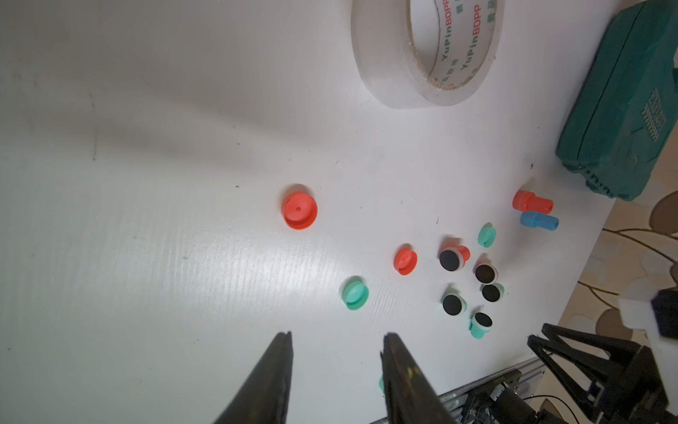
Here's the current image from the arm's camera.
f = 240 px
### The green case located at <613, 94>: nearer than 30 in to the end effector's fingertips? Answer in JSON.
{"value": true}

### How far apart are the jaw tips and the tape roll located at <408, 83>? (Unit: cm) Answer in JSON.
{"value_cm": 14.3}

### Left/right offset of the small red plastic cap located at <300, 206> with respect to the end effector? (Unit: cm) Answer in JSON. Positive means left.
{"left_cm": 2.9}

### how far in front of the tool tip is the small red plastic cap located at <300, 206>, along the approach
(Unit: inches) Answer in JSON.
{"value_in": 3.9}

